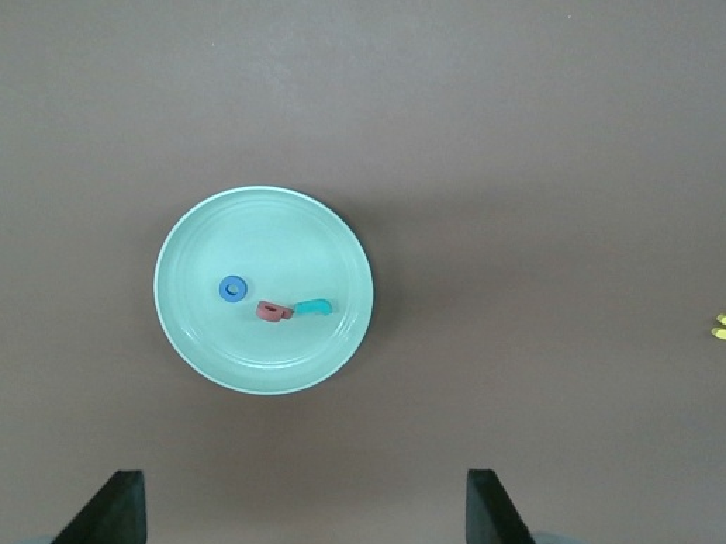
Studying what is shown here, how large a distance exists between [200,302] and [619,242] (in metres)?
0.399

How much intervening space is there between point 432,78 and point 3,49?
0.368 metres

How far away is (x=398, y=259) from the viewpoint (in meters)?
0.515

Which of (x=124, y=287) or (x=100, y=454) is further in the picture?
(x=100, y=454)

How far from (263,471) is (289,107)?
367 mm

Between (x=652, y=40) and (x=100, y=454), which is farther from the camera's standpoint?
(x=100, y=454)

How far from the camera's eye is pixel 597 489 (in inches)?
23.21

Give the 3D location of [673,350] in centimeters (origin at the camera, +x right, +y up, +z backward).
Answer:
(30.9, -7.9, -55.2)

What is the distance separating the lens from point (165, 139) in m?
0.477

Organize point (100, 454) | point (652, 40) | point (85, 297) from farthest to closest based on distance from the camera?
1. point (100, 454)
2. point (85, 297)
3. point (652, 40)

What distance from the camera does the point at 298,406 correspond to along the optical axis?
1.802ft

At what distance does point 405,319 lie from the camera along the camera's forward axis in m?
0.530

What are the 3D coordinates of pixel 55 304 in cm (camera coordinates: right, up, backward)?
(-29.6, -3.1, -51.0)

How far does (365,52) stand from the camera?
46.7 centimetres

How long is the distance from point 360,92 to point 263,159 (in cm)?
10.4

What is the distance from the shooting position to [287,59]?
0.465 meters

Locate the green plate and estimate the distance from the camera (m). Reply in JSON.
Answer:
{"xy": [268, 232], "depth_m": 0.497}

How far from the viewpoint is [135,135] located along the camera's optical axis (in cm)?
47.5
